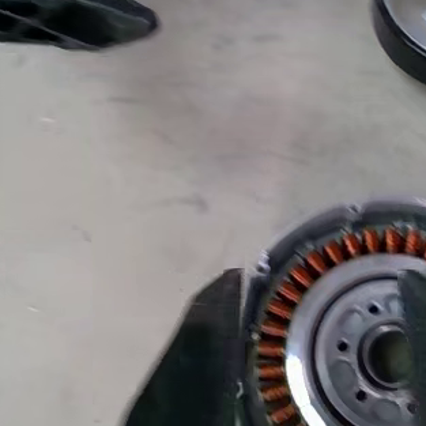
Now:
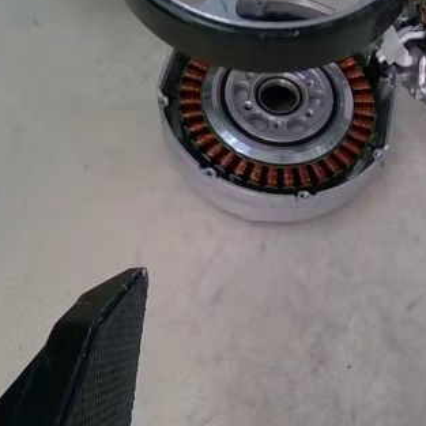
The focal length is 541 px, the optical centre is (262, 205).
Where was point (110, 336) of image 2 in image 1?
on the gripper
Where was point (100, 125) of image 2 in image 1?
hidden
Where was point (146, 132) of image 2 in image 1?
hidden
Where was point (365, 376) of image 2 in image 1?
out of view
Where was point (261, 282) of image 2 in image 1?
out of view
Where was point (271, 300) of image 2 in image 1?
out of view
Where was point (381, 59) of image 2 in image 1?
out of view
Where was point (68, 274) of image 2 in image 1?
out of view
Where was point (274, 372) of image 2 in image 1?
out of view
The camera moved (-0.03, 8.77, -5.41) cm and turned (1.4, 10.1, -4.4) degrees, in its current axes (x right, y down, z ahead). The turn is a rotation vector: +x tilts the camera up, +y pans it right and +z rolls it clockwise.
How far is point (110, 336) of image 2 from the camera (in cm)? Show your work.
Same point in image 1: it moves with the camera, so can't triangulate
Depth by eye: about 8.4 cm
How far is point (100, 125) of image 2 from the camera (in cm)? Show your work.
Same point in image 1: hidden, so can't triangulate
Depth by eye: about 22.2 cm
